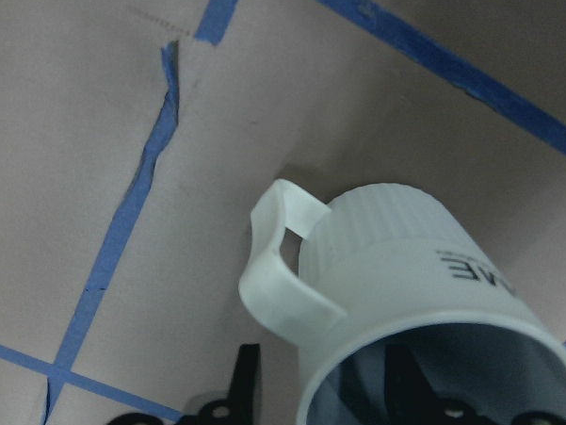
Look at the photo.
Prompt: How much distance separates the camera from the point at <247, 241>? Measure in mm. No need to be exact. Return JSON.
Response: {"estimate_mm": 213}

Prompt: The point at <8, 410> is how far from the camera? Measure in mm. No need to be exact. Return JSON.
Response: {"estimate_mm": 263}

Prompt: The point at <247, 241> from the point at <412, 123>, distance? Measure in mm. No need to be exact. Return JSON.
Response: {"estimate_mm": 94}

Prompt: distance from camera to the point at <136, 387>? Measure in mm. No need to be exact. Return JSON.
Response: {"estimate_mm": 255}

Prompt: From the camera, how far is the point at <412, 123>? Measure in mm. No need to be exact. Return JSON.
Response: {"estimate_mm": 187}

